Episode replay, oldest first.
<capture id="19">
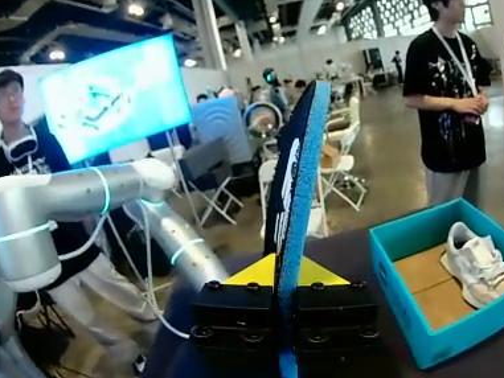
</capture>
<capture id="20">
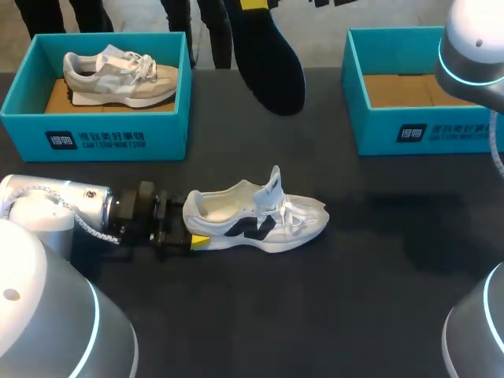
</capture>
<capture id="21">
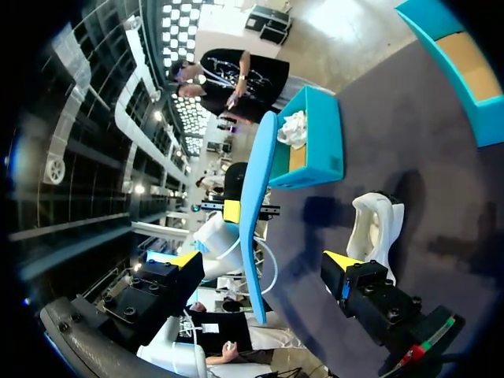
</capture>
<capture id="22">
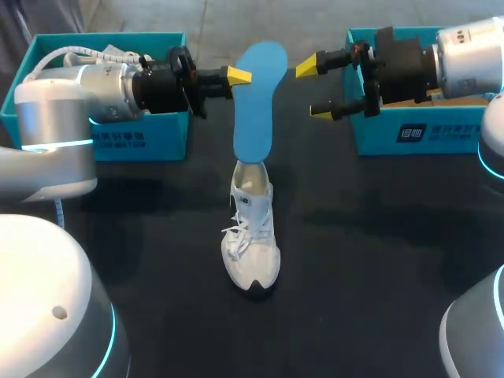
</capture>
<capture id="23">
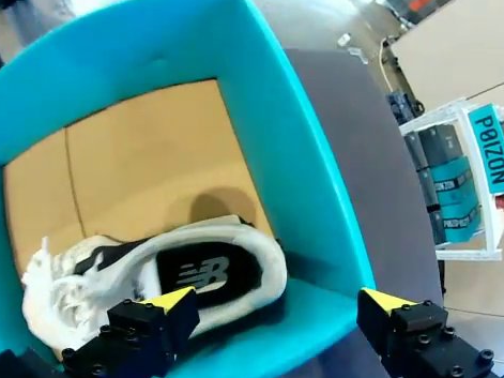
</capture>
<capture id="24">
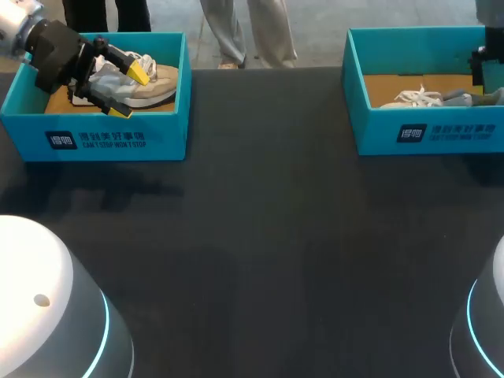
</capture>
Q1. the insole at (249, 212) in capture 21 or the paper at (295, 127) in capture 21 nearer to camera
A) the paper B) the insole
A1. B

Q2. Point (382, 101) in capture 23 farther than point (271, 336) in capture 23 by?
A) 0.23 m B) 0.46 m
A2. A

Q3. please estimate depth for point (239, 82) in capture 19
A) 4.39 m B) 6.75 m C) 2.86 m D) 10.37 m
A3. B

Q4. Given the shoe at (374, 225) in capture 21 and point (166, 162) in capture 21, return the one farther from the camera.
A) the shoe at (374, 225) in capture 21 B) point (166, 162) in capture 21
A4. B

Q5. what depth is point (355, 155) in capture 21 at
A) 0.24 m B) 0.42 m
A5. B

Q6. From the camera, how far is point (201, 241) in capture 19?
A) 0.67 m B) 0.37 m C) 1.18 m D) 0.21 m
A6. A

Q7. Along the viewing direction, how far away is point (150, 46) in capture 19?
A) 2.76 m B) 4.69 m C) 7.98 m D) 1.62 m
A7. D

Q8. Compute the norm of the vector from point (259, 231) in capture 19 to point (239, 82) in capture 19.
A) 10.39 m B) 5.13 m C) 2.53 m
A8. B

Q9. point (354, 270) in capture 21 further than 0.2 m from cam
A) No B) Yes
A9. A

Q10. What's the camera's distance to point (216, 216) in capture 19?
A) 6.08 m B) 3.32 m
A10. B

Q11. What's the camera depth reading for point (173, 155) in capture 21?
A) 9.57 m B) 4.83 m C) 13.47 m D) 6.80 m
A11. D

